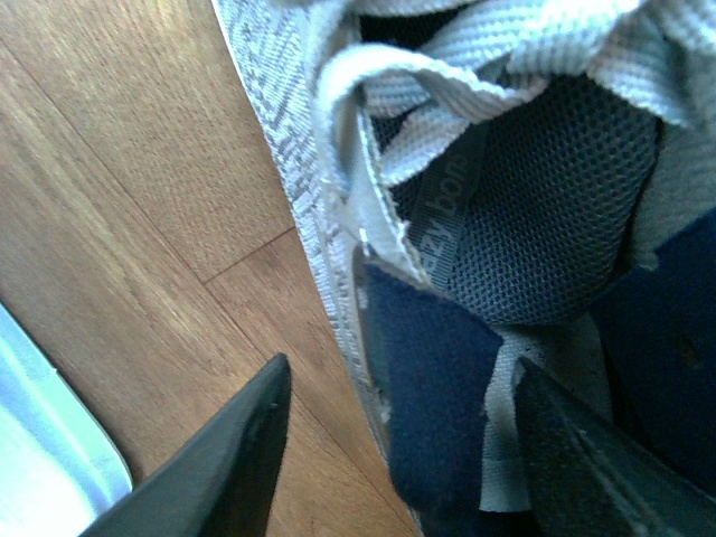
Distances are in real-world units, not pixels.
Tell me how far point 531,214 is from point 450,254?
2.4cm

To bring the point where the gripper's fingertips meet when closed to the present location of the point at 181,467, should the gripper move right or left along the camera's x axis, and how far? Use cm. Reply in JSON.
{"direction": "left", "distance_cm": 3.4}

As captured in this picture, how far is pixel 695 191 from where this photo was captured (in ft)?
0.193

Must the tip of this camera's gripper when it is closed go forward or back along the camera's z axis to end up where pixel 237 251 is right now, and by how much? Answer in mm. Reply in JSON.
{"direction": "forward", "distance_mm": 65}

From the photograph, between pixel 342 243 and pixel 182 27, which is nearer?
pixel 342 243

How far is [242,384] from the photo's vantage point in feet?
0.635

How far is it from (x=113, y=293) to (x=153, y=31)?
0.099 m

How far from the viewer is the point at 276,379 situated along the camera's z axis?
87mm

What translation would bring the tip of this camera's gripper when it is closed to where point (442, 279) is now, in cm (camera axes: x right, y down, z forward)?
(1.3, -2.0, 1.3)

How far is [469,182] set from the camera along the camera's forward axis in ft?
0.348

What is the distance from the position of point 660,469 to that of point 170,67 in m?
0.160

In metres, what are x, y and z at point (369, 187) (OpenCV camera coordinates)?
(0.002, -0.010, 0.053)

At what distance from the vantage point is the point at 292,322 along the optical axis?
0.587 feet

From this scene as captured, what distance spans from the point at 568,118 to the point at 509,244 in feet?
0.115

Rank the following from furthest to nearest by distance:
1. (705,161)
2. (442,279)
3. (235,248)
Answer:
(235,248), (442,279), (705,161)

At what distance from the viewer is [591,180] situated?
0.252ft

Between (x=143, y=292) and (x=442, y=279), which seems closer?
(x=442, y=279)

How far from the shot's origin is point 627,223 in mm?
82

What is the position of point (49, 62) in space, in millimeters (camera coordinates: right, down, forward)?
(-99, -69, 143)

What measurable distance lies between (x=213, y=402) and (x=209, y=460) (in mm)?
143

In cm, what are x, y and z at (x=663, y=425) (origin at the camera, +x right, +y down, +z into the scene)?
(4.5, 2.2, 6.5)

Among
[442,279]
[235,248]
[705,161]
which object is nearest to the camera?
[705,161]

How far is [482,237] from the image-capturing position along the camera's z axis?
4.25 inches

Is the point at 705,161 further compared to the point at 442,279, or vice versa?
the point at 442,279

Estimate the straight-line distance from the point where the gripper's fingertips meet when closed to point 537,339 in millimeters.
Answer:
44

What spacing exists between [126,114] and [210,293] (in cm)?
6.9

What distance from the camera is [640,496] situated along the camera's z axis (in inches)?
2.40
